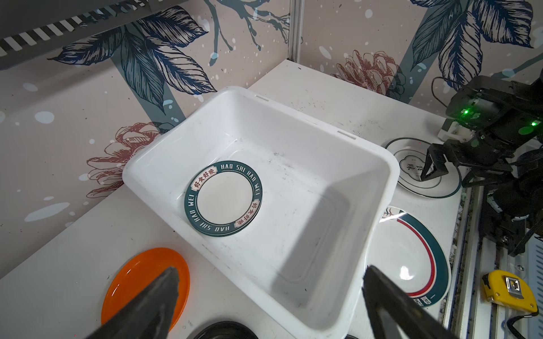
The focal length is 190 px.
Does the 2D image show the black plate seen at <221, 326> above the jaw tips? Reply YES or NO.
NO.
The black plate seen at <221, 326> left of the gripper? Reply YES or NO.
YES.
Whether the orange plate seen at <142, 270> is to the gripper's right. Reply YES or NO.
NO.
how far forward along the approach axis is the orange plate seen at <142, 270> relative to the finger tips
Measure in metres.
About 0.192 m along the axis.
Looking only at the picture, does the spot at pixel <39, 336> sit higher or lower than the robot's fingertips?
In the picture, the spot at pixel <39, 336> appears lower than the robot's fingertips.
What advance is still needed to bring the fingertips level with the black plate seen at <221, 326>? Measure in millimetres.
About 113 mm.
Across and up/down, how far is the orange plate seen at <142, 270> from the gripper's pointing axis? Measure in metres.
Shift 0.249 m to the left and 0.254 m down.
